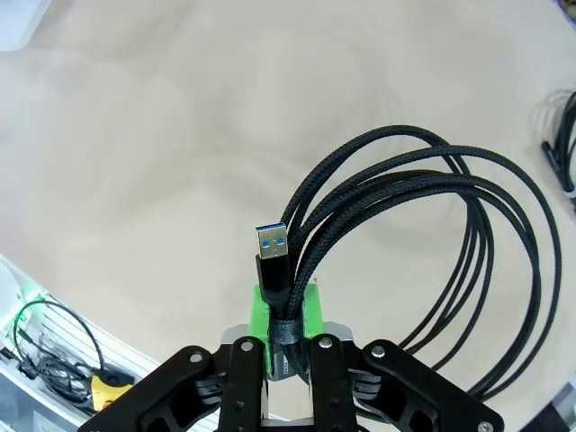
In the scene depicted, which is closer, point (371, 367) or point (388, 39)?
point (371, 367)

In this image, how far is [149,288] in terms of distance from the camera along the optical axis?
11.92 inches

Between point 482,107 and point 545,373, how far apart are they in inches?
17.79

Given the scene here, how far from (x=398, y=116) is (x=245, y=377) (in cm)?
23.8

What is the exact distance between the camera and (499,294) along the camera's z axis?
0.315 metres

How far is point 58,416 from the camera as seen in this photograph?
512mm

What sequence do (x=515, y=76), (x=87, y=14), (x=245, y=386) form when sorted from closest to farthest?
(x=245, y=386) < (x=87, y=14) < (x=515, y=76)

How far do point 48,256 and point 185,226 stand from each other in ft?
0.576

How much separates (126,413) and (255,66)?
24.6cm

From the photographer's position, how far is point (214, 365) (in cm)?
9.9

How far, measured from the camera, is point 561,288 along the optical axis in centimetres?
31.9

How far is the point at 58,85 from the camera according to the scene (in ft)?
0.775

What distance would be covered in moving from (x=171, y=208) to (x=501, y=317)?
38.8 cm

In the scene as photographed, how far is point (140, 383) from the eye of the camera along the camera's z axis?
0.279ft

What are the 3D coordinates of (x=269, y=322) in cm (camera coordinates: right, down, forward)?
(-0.6, 3.9, 12.5)

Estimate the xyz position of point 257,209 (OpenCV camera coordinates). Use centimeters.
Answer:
(-2.4, -1.1, 27.9)

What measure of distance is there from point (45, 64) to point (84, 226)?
169 mm

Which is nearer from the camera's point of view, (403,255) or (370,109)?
(370,109)

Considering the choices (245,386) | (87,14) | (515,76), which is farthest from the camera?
(515,76)

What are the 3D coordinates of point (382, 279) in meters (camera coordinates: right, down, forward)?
(0.093, 0.055, 0.303)

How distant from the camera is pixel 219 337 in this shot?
0.322 m

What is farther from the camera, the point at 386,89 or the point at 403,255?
the point at 403,255

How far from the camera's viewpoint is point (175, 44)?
0.761 ft
